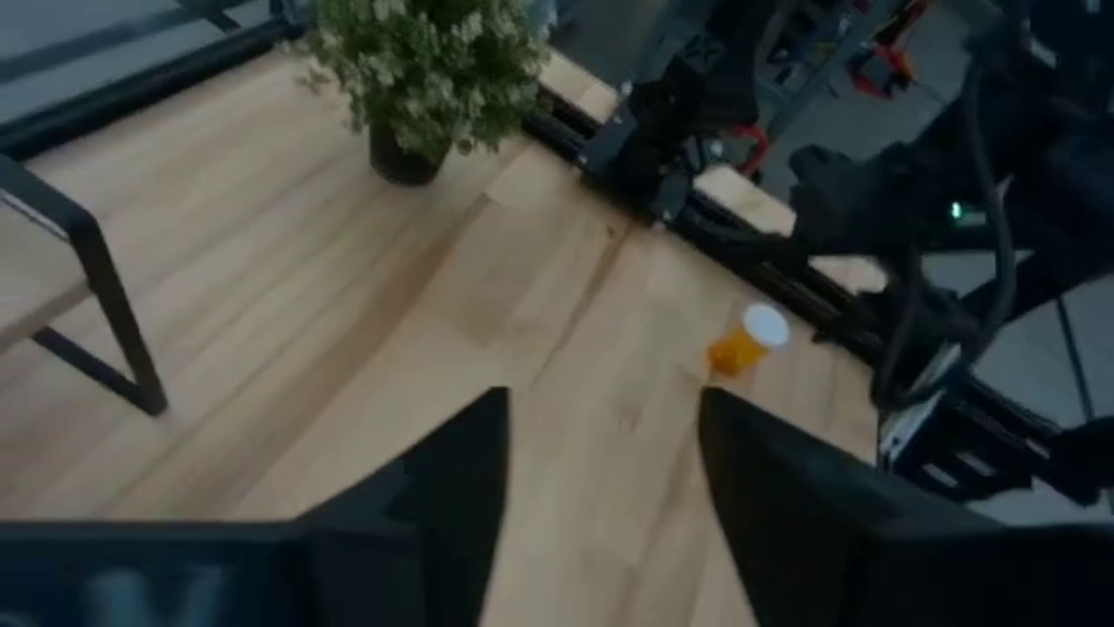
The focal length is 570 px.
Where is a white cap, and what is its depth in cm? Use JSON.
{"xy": [763, 321], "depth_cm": 50.7}
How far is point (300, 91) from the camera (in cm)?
53.1
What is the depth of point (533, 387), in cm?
45.4
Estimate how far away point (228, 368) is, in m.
0.37
